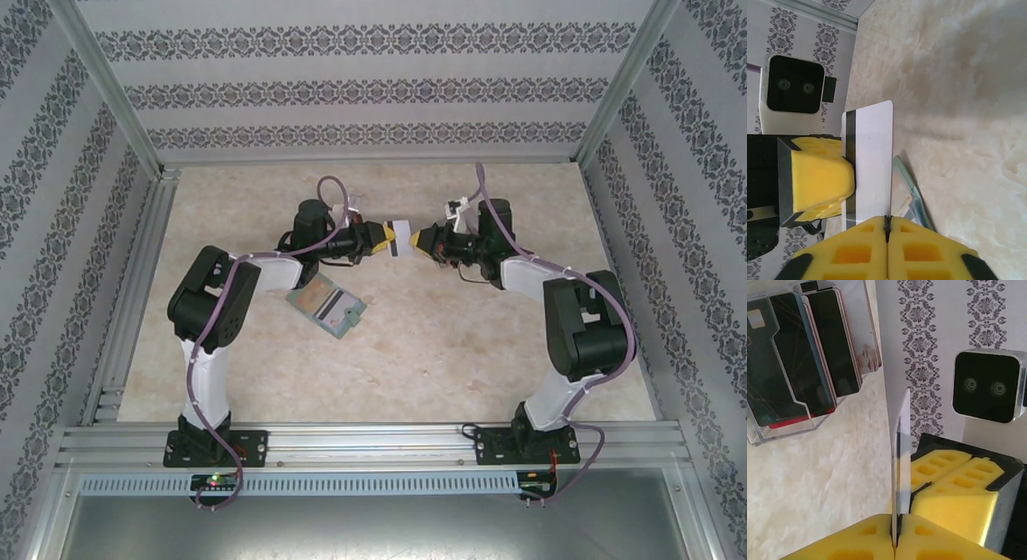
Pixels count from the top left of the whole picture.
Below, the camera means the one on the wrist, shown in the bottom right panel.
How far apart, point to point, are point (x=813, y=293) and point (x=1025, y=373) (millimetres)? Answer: 157 mm
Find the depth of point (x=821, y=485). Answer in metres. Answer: 0.347 m
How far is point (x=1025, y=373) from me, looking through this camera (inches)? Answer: 7.0 in
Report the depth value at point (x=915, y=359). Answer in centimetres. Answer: 64.1 cm
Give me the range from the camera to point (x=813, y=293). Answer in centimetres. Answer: 22.8 cm
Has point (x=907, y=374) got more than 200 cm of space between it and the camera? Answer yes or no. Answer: no
